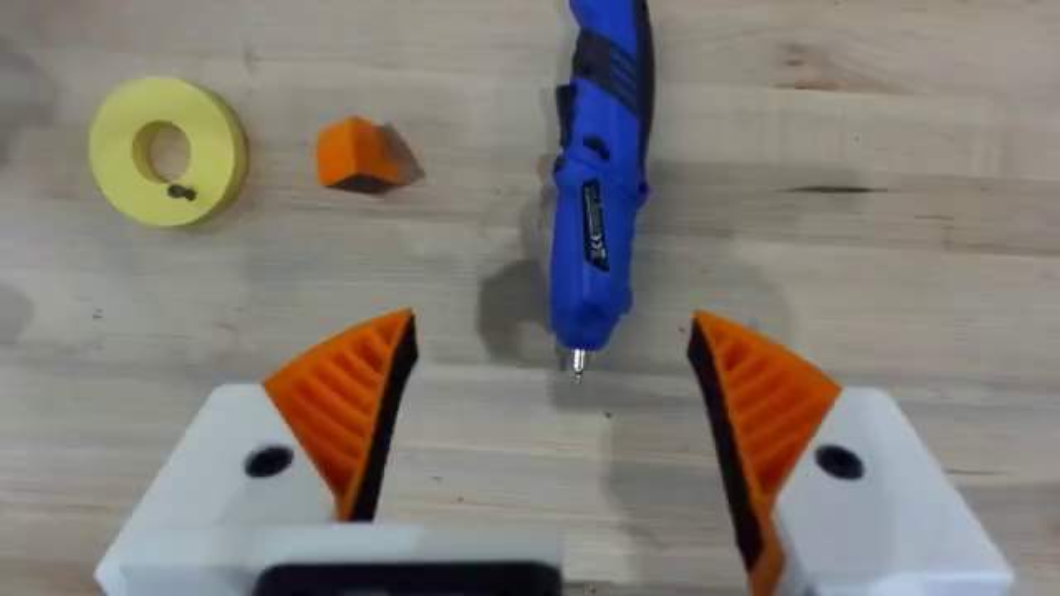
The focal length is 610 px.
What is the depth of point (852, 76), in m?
0.361
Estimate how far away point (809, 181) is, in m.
0.368
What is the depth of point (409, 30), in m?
0.366
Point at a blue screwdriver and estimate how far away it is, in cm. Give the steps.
Pixel: (605, 101)
Opposite edges: (556, 187), (649, 191)
Size in the image = √((649 - 556)² + (191 - 187)²) = 93 px
Physical size ≈ 5.4 cm
Distance from the camera = focal length · physical size / size in the image = 610 · 5.4 / 93 = 35.4 cm
